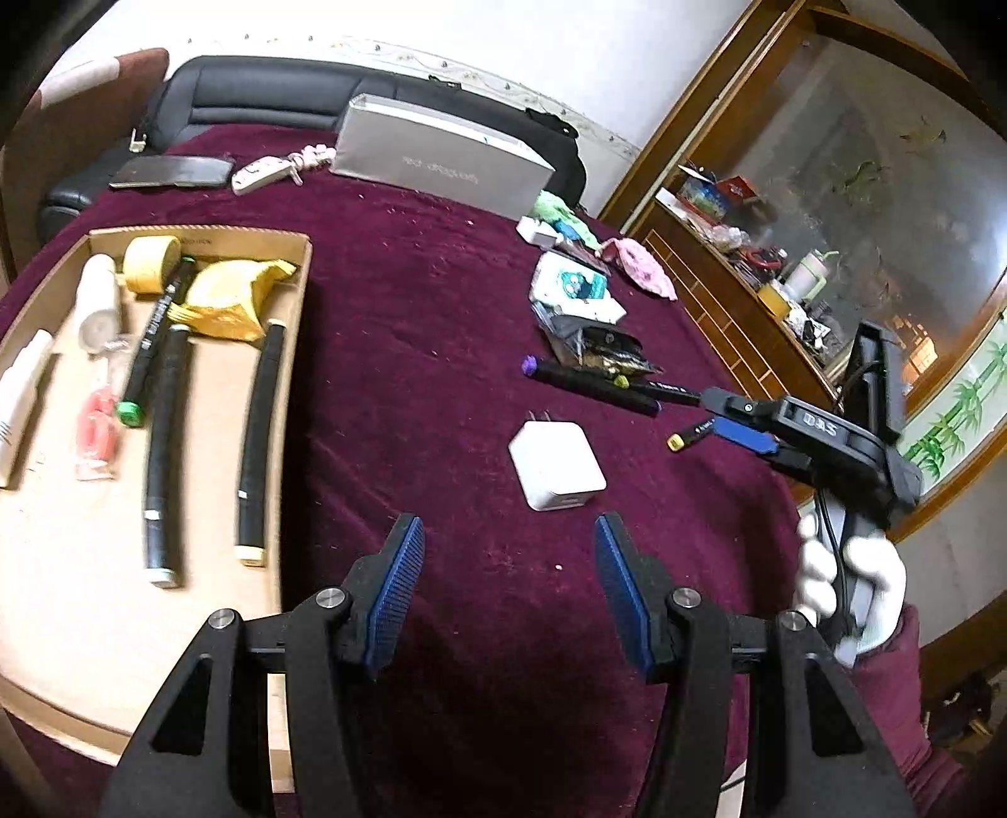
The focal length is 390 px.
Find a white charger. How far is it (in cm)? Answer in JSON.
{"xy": [557, 466], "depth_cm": 21.9}
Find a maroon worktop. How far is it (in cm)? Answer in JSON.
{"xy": [410, 315], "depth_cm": 27.9}
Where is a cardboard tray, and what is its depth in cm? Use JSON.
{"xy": [215, 462], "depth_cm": 14.6}
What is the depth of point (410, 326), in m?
0.272
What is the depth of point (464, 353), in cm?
28.1
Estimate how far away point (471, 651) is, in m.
0.155
